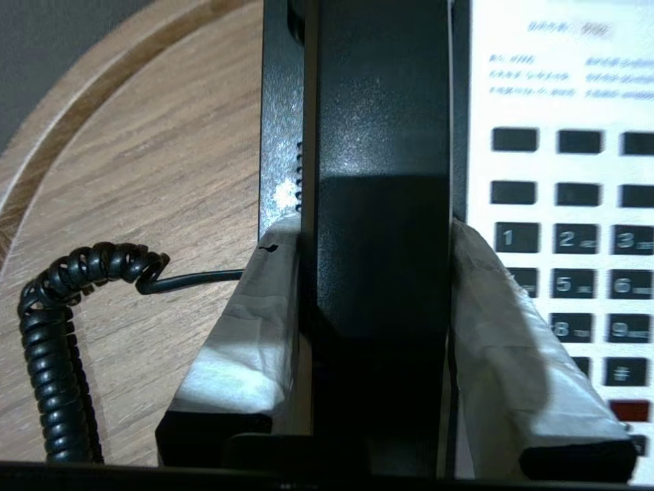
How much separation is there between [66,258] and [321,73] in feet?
0.433

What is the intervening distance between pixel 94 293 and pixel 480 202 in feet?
0.515

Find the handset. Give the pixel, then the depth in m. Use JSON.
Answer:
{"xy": [380, 123], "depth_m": 0.120}

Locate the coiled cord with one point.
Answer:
(53, 354)

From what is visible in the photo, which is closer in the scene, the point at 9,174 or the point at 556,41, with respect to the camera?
the point at 556,41

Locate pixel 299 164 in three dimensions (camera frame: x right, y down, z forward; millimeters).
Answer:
(-10, -30, 163)

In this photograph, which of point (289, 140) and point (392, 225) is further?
point (289, 140)

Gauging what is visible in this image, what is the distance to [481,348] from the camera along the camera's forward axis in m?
0.091

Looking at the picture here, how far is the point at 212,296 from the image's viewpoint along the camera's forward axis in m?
0.186

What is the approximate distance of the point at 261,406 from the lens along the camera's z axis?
0.076 meters

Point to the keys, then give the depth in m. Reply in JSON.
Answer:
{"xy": [573, 239], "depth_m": 0.145}

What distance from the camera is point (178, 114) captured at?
7.59 inches

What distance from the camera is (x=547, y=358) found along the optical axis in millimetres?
86

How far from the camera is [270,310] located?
0.326 feet

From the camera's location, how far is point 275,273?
0.112m

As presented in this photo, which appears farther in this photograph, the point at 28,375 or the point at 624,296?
the point at 28,375

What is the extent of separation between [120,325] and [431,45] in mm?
158

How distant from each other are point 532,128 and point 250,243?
4.55 inches

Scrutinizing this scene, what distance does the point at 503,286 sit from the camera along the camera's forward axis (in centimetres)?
10.7

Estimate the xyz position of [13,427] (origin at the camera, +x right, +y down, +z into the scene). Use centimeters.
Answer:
(-12.9, 7.4, 17.8)
